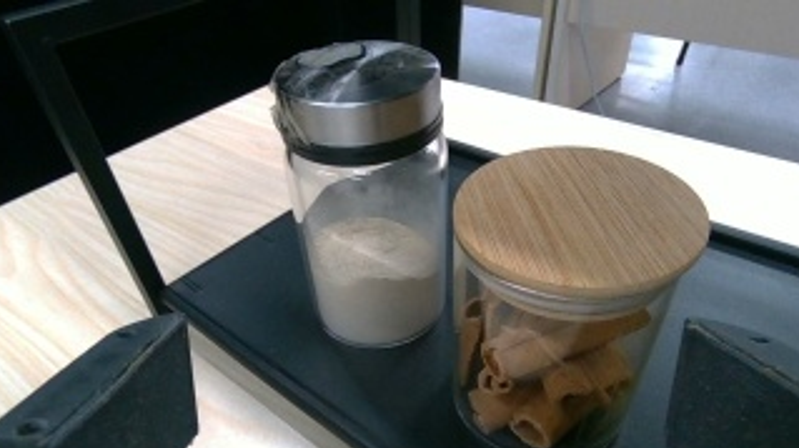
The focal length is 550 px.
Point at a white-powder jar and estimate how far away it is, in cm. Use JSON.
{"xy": [369, 198], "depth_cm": 17.4}
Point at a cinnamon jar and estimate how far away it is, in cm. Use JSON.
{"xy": [564, 301], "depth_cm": 12.8}
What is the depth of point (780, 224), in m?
0.285
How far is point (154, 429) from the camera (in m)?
0.080
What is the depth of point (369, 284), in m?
0.195
